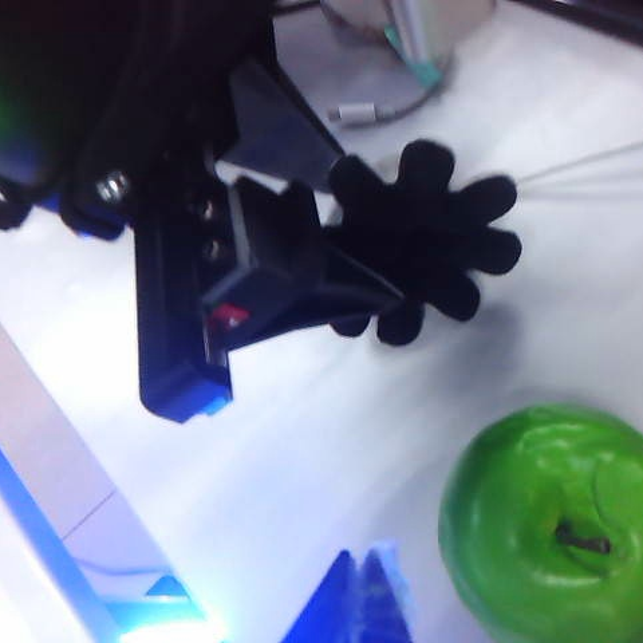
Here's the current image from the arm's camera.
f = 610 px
1. Suppose you drive the end effector forward by 3 cm. Would you still come up short of the apple at (568,521)? Answer yes or no.
Yes
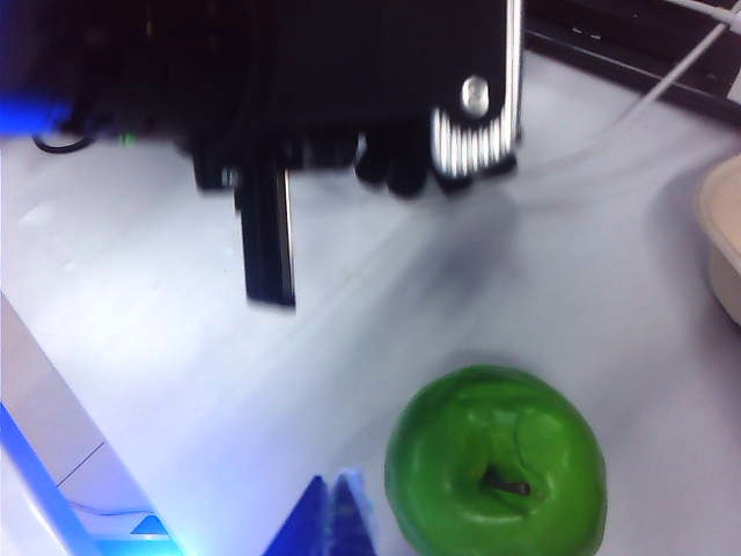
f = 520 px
2. Suppose you drive the end effector forward by 3 cm. Would you still come up short of the apple at (494,462)? Answer yes or no.
Yes
